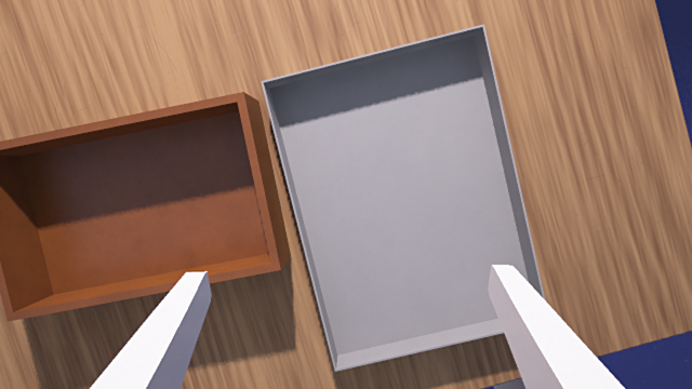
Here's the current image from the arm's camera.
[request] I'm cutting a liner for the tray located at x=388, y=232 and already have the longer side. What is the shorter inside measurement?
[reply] ~19 centimeters
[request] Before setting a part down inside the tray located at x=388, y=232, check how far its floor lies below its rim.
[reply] ~3 centimeters
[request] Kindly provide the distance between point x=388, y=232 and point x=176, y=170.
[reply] ~20 centimeters
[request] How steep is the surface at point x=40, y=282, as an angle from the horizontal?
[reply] ~90°
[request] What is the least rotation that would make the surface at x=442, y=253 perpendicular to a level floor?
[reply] ~90°
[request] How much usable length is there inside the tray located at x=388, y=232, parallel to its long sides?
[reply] ~26 centimeters
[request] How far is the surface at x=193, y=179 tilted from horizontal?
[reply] ~0°
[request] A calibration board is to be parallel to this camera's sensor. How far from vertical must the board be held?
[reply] ~86°
